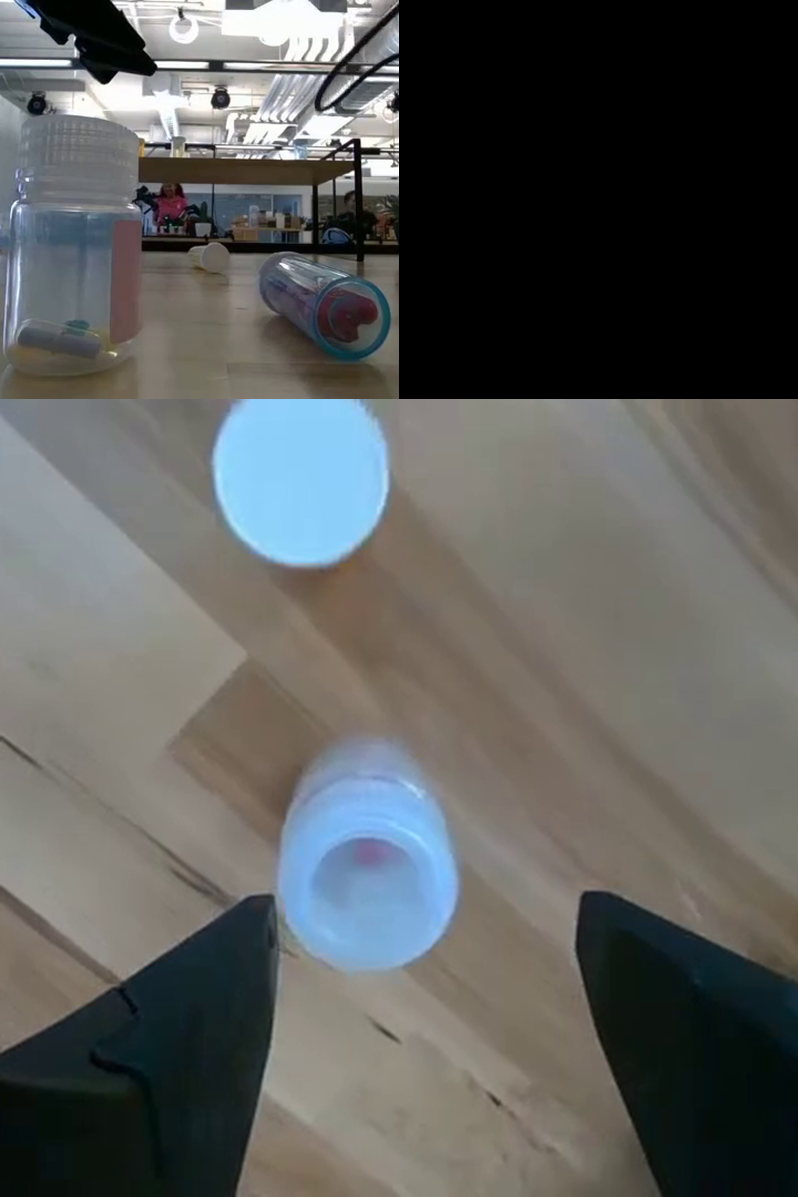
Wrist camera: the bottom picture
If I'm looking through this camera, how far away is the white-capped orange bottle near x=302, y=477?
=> 10.4 cm
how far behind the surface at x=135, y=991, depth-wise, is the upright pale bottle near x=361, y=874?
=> 5.3 cm
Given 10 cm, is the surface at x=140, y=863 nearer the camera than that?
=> No
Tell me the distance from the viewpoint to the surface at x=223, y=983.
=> 7.5 cm
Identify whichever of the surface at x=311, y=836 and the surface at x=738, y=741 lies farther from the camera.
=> The surface at x=738, y=741
